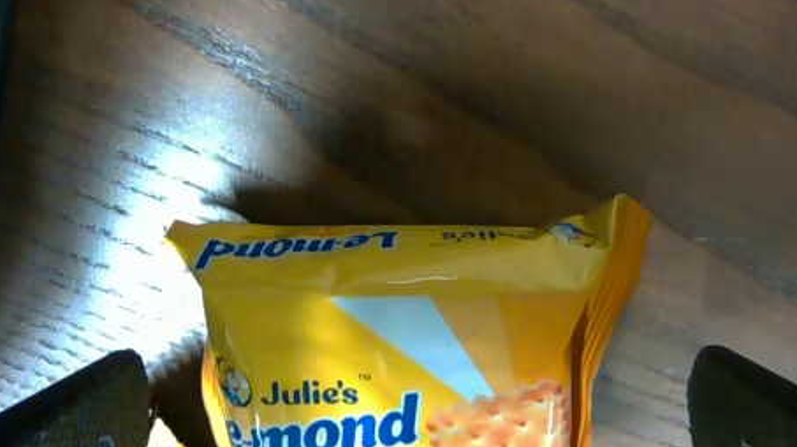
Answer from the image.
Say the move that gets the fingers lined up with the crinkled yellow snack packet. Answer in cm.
right: 0.0 cm, up: 1.5 cm
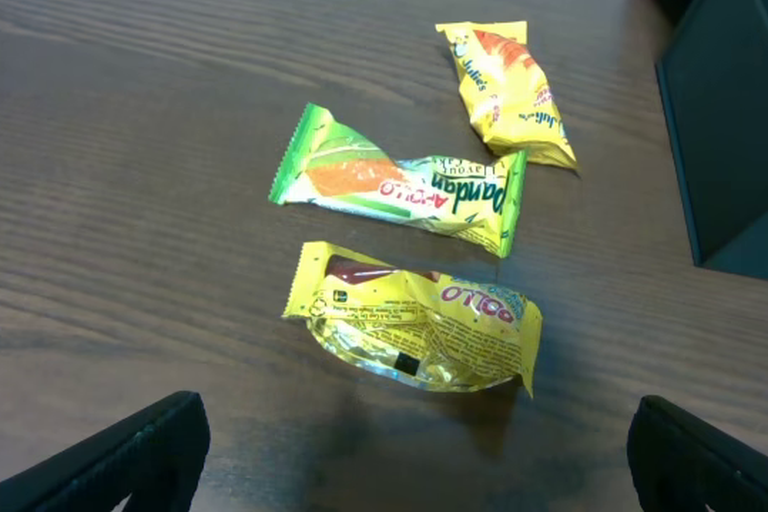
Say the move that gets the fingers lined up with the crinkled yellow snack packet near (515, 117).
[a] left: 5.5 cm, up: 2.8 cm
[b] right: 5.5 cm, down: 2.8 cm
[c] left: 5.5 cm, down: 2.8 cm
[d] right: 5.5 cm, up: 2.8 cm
d
